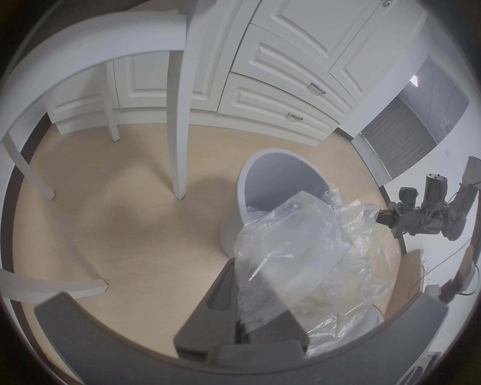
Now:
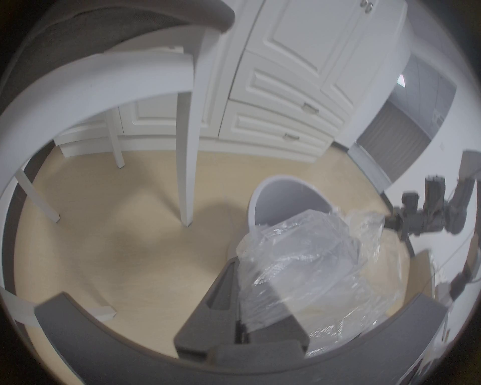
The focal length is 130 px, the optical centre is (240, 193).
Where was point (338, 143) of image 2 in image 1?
[343, 131]
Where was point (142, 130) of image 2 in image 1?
[138, 103]
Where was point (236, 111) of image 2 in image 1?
[237, 85]
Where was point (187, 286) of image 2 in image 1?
[177, 260]
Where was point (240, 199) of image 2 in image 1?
[235, 175]
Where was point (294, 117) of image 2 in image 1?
[298, 96]
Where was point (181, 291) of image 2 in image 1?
[171, 265]
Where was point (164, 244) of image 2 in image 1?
[156, 217]
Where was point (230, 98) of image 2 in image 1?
[231, 71]
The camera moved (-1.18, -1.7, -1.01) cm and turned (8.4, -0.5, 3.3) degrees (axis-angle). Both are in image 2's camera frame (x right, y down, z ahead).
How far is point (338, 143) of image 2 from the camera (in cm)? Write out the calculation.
Same point in image 1: (343, 131)
Lens distortion: too large to triangulate
Estimated depth ≈ 167.1 cm
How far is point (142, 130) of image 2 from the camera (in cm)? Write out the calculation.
Same point in image 1: (138, 103)
Lens distortion: too large to triangulate
Estimated depth ≈ 40.2 cm
